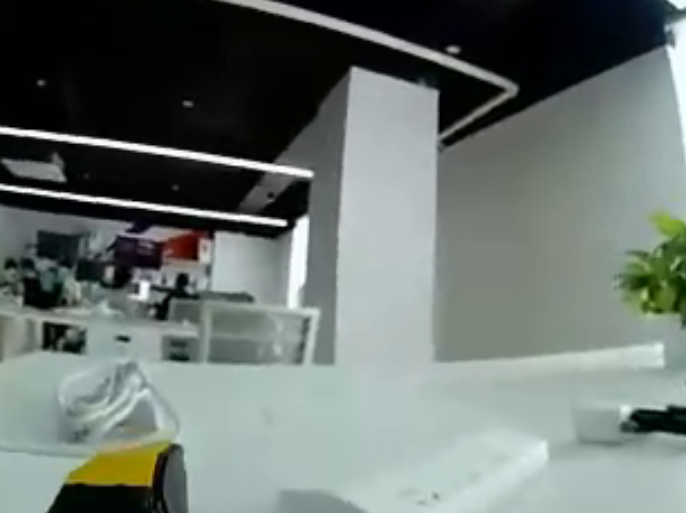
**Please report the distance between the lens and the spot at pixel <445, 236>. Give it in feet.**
13.7 ft

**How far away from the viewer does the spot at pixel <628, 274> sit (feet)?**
3.3 ft

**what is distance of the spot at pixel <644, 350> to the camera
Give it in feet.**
4.5 ft

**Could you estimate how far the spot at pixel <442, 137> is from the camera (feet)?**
13.9 ft

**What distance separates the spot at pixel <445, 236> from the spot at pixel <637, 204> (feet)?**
6.5 ft

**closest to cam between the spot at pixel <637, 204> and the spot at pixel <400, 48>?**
The spot at pixel <637, 204>

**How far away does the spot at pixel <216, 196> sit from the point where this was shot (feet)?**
19.9 ft

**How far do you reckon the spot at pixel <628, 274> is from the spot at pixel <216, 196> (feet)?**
18.6 ft

